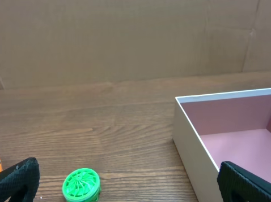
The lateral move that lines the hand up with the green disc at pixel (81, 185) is 6.5 cm left.
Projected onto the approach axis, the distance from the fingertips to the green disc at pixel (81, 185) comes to 10.2 cm.
